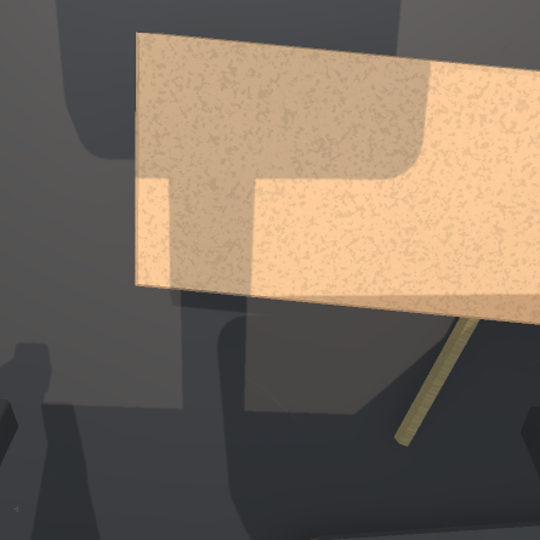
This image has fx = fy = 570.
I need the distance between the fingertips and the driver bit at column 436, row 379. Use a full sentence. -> From the fingertips, the distance to the driver bit at column 436, row 379 comes to 4 cm.
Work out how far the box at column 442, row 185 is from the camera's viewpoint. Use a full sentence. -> In camera coordinates, the box at column 442, row 185 has a depth of 10 cm.
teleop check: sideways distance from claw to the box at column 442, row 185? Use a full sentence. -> The left/right gap between the gripper fingers and the box at column 442, row 185 measures 3 cm right.
